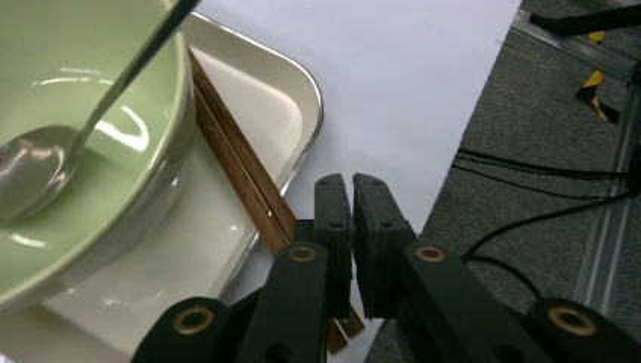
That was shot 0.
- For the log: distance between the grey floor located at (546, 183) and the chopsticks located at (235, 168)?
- 952 mm
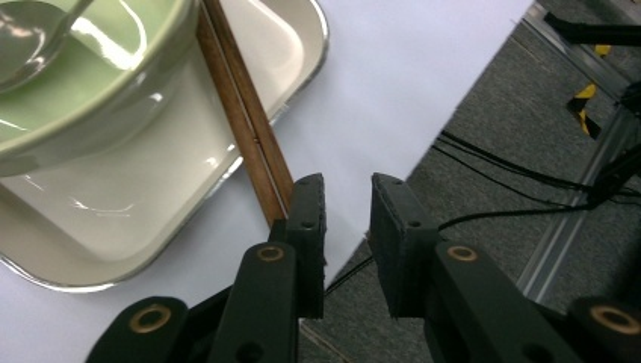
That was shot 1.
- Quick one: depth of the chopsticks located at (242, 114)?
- 118 mm
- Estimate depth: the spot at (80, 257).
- 121 mm
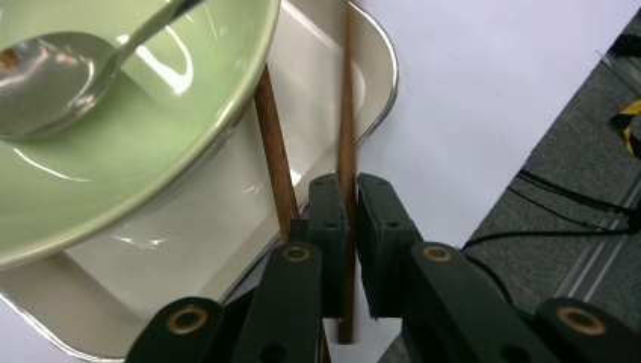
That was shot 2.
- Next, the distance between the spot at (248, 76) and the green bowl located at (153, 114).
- 68 mm
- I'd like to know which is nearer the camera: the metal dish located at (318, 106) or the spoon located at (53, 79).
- the spoon
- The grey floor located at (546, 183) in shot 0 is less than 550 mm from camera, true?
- nope
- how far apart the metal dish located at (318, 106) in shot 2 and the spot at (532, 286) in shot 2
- 895 mm
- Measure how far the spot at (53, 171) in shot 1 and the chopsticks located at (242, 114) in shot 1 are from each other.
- 78 mm
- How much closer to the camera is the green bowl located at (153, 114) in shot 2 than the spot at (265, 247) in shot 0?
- 24 mm
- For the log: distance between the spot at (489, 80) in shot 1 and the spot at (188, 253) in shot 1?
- 1003 mm
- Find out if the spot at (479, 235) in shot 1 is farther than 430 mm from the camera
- yep
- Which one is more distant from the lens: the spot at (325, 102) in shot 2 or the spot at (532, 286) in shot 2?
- the spot at (532, 286) in shot 2
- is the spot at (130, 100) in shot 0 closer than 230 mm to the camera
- yep
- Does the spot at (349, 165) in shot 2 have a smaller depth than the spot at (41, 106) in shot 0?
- yep
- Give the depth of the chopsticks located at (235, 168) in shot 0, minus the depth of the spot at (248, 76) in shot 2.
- 72 mm
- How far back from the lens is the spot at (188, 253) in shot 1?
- 132 mm
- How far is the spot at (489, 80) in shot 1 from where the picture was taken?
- 920 mm
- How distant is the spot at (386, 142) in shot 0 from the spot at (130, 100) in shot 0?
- 118 mm
